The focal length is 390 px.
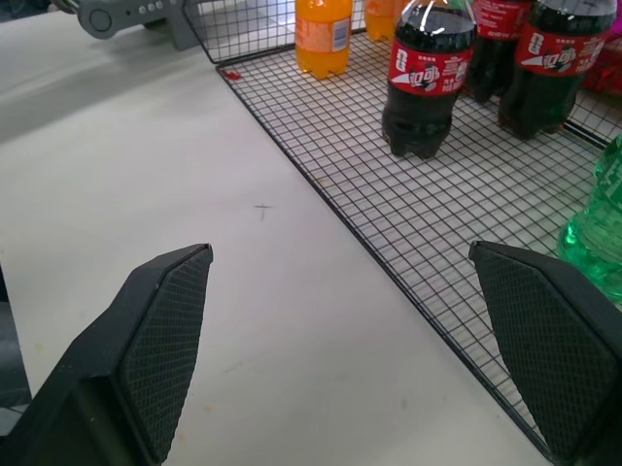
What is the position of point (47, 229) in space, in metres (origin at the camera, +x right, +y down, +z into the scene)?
(-0.202, 0.000, 0.295)

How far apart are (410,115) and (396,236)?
0.103 metres

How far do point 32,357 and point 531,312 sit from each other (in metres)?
0.267

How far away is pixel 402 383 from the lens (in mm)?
214

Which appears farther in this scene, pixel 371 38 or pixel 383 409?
pixel 371 38

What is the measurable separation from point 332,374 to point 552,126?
0.309 metres

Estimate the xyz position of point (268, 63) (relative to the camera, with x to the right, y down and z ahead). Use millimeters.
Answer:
(-47, -203, 469)

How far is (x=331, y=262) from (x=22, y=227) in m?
0.241

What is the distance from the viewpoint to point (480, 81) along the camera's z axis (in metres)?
0.378

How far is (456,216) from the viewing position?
0.300 m

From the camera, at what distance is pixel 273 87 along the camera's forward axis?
0.432 metres

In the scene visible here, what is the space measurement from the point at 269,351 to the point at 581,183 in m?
0.291

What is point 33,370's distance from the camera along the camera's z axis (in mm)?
223

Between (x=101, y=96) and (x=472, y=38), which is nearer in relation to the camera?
(x=472, y=38)

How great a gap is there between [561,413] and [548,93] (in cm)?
33.9

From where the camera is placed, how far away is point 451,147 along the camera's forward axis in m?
0.358

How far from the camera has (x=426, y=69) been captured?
0.285 m

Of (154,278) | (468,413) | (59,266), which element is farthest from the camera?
(59,266)

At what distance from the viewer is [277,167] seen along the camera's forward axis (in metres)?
0.340

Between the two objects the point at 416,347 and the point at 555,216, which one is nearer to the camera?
the point at 416,347

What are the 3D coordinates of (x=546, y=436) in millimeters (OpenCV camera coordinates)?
(44, 39, 71)

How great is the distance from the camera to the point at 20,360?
23.3 centimetres

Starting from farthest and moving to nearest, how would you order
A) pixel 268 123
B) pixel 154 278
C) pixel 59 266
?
pixel 268 123
pixel 59 266
pixel 154 278
